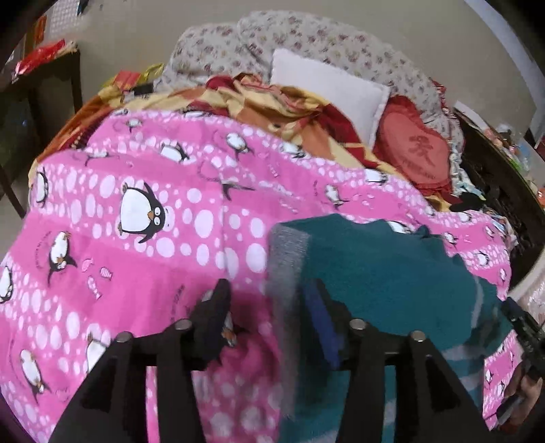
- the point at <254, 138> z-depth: 32.9 cm
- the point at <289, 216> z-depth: 19.1 cm
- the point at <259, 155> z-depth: 31.5 cm
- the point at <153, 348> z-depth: 6.4 cm
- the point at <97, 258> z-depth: 14.4 cm
